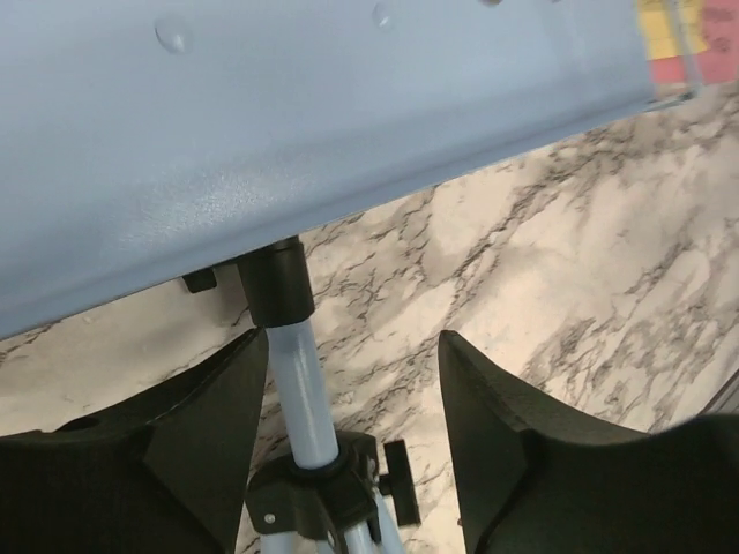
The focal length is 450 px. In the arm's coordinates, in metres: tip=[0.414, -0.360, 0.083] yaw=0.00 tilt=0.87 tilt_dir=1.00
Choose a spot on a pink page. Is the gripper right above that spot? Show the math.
Pink page: pixel (719, 60)
Where the gripper would land: (313, 320)
Gap right in the picture ≈ 0.365 m
Gap up in the picture ≈ 0.156 m
Picture right, in the arm's axes = (cos(yaw), sin(yaw)) = (cos(0.00), sin(0.00)) = (1.000, 0.000)
Picture up, in the arm's axes = (-sin(yaw), cos(yaw)) = (0.000, 1.000)
Move = gap right · picture right + gap up · picture up = 0.365 · (1.000, 0.000) + 0.156 · (0.000, 1.000) = (0.365, 0.156) m
Target = tip + move = (0.414, -0.360) + (0.365, 0.156) = (0.779, -0.204) m
Distance to move = √(0.365² + 0.156²) = 0.397 m
Lined up (within 0.02 m)? 0.397 ≥ 0.02, so no
